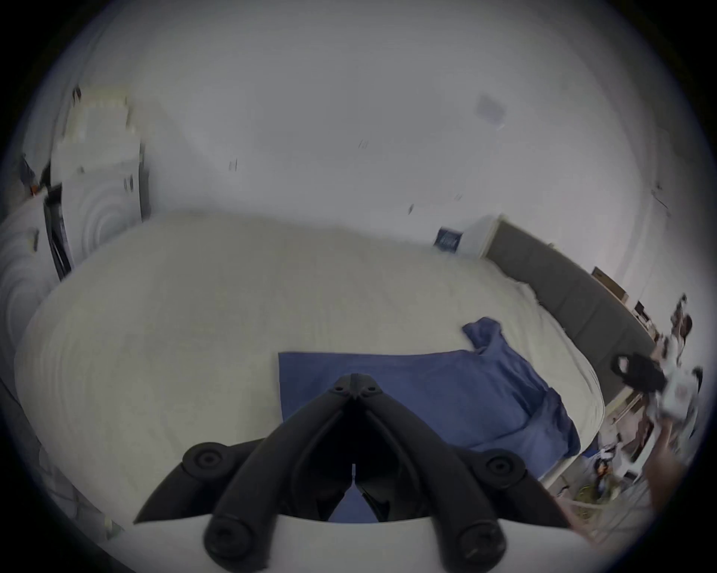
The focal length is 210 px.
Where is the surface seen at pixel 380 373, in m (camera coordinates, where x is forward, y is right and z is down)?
(0.375, 0.041, 0.162)

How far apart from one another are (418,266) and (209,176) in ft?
3.758

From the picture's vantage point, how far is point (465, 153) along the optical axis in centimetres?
95.3

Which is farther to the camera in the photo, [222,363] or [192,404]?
[222,363]

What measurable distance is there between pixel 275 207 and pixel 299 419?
1115 mm

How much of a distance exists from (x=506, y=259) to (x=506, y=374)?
34.55 inches

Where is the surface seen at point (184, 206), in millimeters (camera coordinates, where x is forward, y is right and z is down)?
(872, -988, -461)

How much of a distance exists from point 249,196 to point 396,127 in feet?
2.720

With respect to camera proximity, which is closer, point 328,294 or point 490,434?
point 490,434

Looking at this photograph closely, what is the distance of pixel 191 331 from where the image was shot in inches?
13.12

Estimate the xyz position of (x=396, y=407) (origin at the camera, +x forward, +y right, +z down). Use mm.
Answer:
(76, 15, 48)

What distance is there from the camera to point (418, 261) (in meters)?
0.907

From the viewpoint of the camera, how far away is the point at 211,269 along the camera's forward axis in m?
0.518

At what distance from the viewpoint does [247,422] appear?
0.240 m

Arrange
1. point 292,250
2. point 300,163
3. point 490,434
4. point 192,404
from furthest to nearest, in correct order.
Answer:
point 300,163
point 292,250
point 490,434
point 192,404

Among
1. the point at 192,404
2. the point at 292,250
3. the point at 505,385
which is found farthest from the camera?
the point at 292,250

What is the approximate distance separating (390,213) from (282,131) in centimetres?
71.3

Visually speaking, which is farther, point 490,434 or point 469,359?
point 469,359

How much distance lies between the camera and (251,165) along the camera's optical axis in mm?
859

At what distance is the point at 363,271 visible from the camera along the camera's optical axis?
2.330 ft

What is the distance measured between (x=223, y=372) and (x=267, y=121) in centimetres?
107.6

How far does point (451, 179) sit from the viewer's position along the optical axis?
1.033m

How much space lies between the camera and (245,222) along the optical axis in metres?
0.887
